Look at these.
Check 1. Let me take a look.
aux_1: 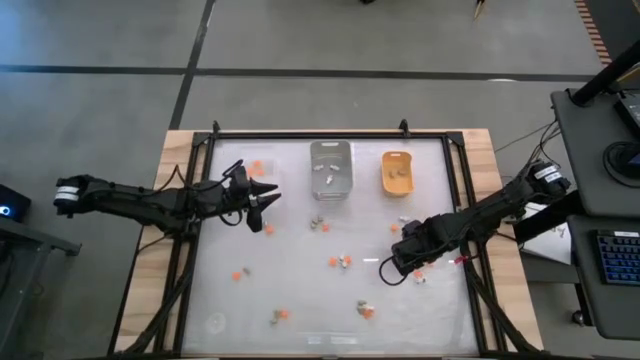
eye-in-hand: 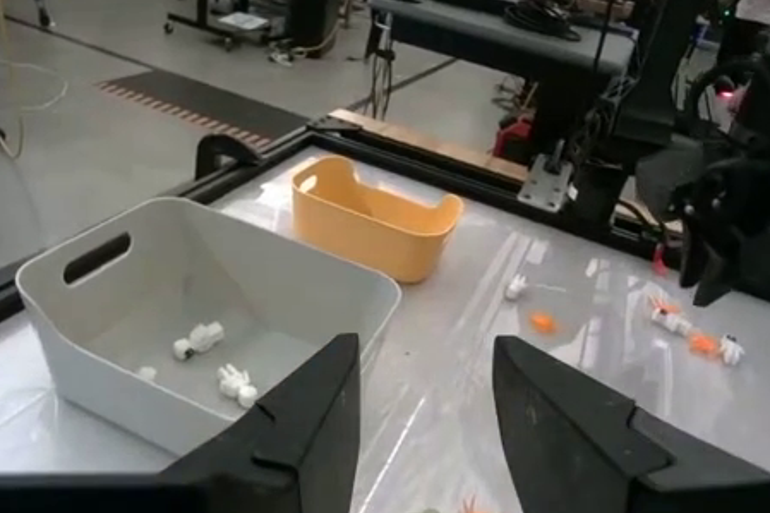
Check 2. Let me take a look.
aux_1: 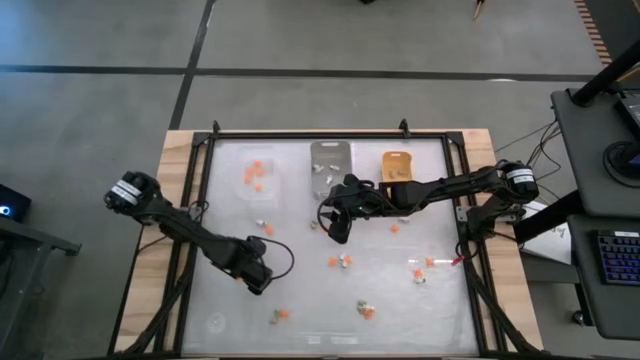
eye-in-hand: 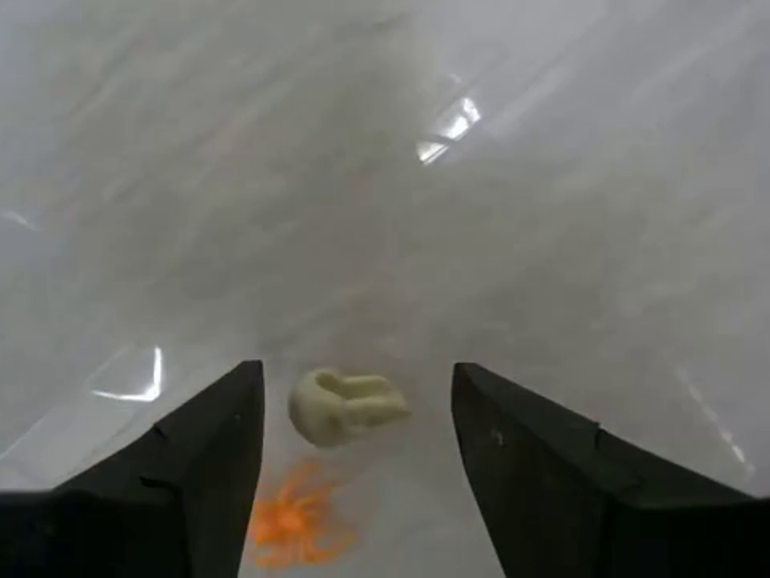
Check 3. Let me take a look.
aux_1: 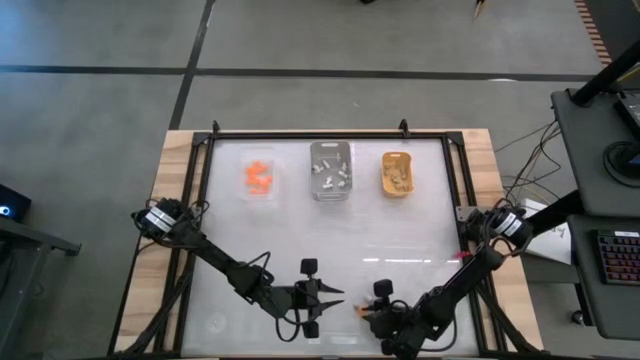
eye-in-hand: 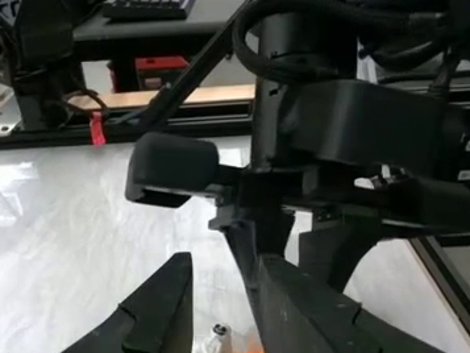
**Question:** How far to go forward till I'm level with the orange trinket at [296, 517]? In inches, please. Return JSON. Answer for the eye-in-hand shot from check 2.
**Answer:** {"result_in": 0.3}

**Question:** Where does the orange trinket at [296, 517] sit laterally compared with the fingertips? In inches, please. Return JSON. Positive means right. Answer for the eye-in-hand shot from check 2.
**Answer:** {"right_in": -0.6}

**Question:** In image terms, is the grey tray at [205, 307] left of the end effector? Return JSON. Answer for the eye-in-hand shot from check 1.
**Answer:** {"result": true}

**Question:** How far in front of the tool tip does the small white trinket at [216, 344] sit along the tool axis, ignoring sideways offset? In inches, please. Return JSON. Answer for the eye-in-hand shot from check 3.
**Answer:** {"result_in": 4.7}

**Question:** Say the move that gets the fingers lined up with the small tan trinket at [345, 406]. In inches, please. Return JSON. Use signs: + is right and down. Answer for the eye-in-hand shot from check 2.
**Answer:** {"right_in": -0.1, "down_in": 0.3}

